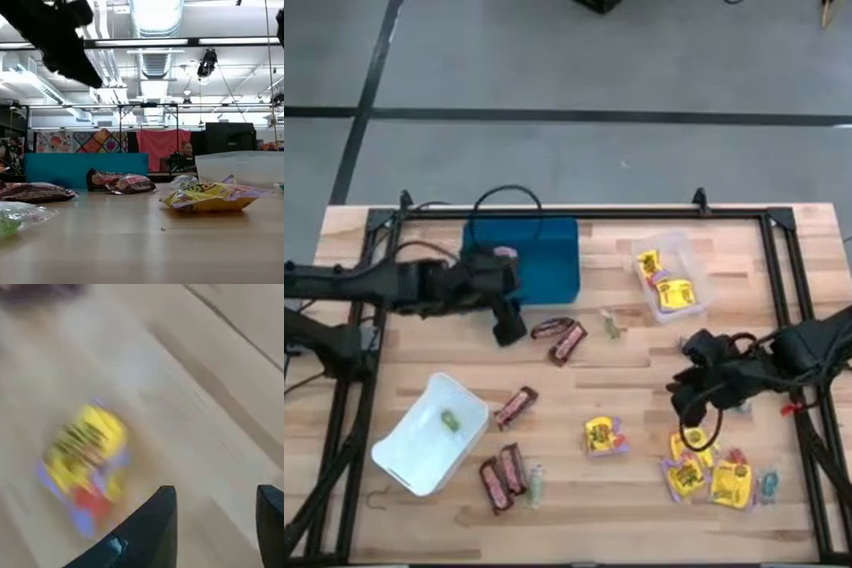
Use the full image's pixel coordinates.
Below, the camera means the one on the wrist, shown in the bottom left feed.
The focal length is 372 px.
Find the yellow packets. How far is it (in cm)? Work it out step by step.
Position in the image: (85, 468)
Edges: (64, 505), (117, 415)
Size in the image = √((117 - 64)² + (505 - 415)²) = 104 px
Physical size ≈ 7.4 cm
Distance = focal length × physical size / size in the image = 372 × 7.4 / 104 = 26.5 cm
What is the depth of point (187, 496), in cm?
24.4
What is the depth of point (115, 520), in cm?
25.9
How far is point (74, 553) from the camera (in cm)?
26.5
